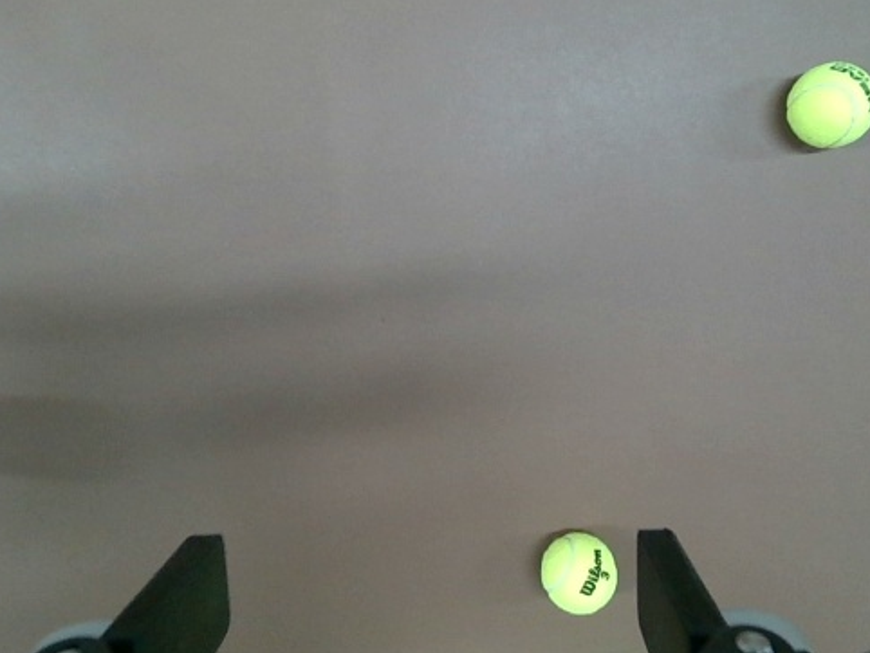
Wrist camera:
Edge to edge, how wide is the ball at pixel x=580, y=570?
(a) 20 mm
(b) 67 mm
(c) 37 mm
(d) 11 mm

b

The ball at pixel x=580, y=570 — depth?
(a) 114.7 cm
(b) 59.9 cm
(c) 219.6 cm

b

